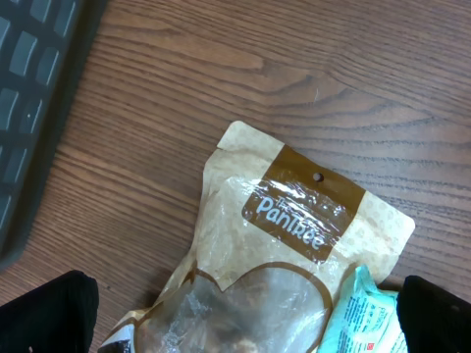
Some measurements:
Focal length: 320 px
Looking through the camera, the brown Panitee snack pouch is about 22cm away.
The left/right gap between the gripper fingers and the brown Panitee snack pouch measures 3cm right.
